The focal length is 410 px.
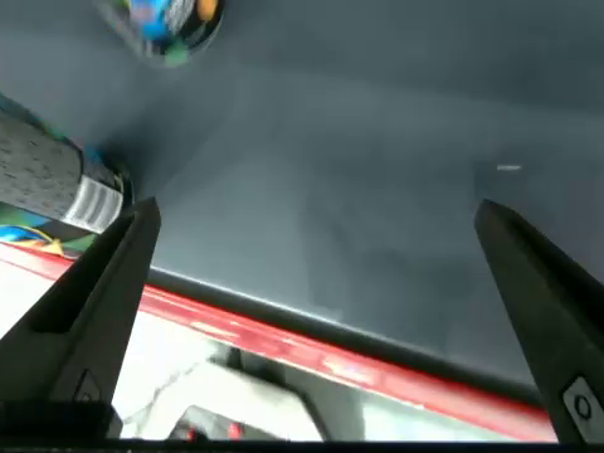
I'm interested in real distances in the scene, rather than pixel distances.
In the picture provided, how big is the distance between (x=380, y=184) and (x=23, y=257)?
0.21 metres

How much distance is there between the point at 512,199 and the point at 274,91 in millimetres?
136

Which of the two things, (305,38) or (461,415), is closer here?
(461,415)

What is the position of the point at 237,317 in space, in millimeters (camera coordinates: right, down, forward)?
(-34, 47, 209)

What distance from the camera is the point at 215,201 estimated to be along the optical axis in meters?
0.22

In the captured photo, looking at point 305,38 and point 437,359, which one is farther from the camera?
point 305,38

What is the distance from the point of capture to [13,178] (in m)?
0.15

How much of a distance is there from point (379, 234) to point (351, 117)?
65 millimetres

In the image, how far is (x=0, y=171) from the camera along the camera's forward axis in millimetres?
149

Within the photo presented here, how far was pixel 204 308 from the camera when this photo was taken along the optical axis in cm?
21.4

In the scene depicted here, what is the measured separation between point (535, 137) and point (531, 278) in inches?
5.20

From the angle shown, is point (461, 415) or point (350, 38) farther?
point (350, 38)

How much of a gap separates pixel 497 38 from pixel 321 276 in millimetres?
153

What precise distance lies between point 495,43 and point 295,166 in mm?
121

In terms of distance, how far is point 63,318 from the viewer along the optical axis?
82 millimetres

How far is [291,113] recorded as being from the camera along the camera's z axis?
0.23 metres

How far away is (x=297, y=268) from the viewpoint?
0.681 feet

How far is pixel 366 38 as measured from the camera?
0.757 ft

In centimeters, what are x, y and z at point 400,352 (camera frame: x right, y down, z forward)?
(4.5, 5.8, 19.1)

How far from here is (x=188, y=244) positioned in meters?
0.22

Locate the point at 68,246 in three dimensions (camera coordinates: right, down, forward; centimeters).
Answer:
(-12.7, 1.1, 21.9)
